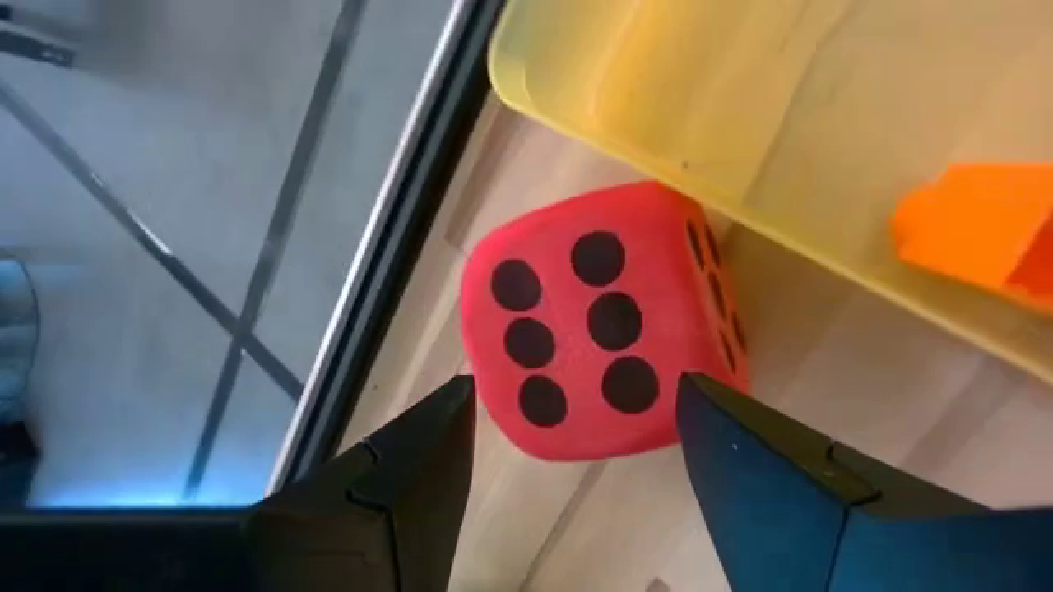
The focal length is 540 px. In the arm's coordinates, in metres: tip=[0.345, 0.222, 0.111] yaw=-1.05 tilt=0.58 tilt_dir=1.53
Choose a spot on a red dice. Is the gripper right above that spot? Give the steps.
Red dice: at (596, 321)
Spot straight below the gripper: (646, 361)
Offset right in the picture ≈ -0.016 m
Offset up in the picture ≈ 0.010 m
Picture right, in the arm's axes = (cos(yaw), sin(yaw)) = (cos(-1.05), sin(-1.05)) = (0.498, -0.867)
Picture up, in the arm's axes = (-sin(yaw), cos(yaw)) = (0.867, 0.498)
Move = offset right × picture right + offset up × picture up = -0.016 × (0.498, -0.867) + 0.010 × (0.867, 0.498) = (0.001, 0.019) m
Goal = tip + move = (0.345, 0.222) + (0.001, 0.019) = (0.346, 0.241) m
Distance to move = √(0.001² + 0.019²) = 0.019 m
Lined up (within 0.02 m)? 0.019 < 0.02, so yes
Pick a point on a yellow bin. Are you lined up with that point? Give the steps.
Yellow bin: at (790, 114)
Spot straight below the gripper: (646, 361)
Offset right in the picture ≈ 0.030 m
Offset up in the picture ≈ 0.084 m
Picture right, in the arm's axes = (cos(yaw), sin(yaw)) = (cos(-1.05), sin(-1.05)) = (0.498, -0.867)
Picture up, in the arm's axes = (-sin(yaw), cos(yaw)) = (0.867, 0.498)
Move = offset right × picture right + offset up × picture up = 0.030 × (0.498, -0.867) + 0.084 × (0.867, 0.498) = (0.088, 0.016) m
Goal = tip + move = (0.345, 0.222) + (0.088, 0.016) = (0.433, 0.238) m
Distance to move = √(0.088² + 0.016²) = 0.089 m
Lined up (within 0.02 m)? 0.089 ≥ 0.02, so no
